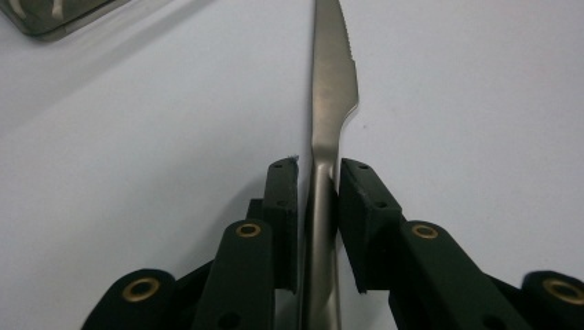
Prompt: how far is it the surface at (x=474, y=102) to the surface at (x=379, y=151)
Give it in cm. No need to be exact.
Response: Estimated: 6 centimeters.

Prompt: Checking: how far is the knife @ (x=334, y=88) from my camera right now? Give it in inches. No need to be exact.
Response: It's roughly 5 inches from the lens.

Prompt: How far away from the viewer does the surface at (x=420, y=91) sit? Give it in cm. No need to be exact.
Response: It's about 14 centimeters away.

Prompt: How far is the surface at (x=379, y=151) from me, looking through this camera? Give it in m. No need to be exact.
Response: Around 0.13 meters.

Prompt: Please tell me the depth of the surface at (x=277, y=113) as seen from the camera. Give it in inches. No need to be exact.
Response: Estimated at 5 inches.

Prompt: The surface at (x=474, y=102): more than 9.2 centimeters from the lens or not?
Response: Yes.

